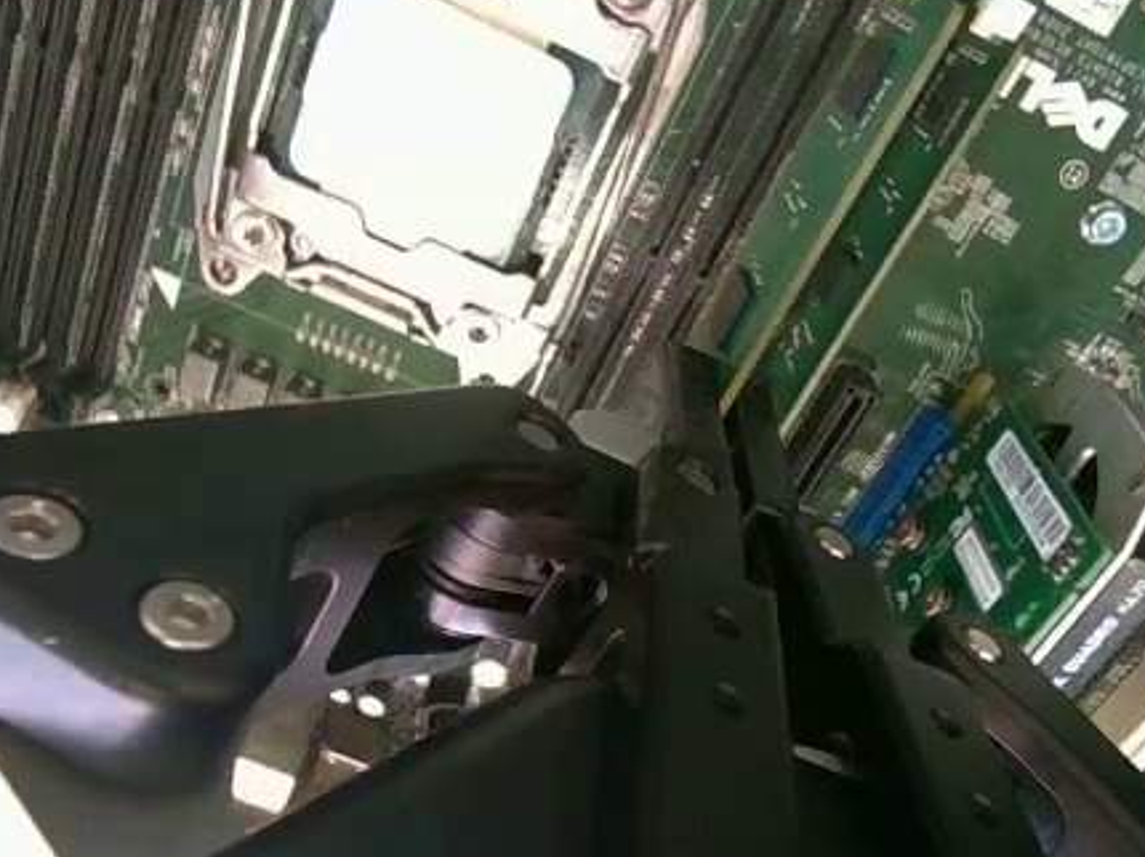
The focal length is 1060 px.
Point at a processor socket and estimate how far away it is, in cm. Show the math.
Pixel: (430, 118)
Edge pixels: (228, 61), (647, 151)
Apparent size = sqrt((647 - 228)^2 + (151 - 61)^2) = 429 px
True size: about 7.7 cm
Depth = focal length * true size / apparent size = 1060 * 7.7 / 429 = 19.0 cm
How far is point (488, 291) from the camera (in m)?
0.203
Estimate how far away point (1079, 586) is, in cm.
15.3
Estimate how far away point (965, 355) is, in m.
0.212
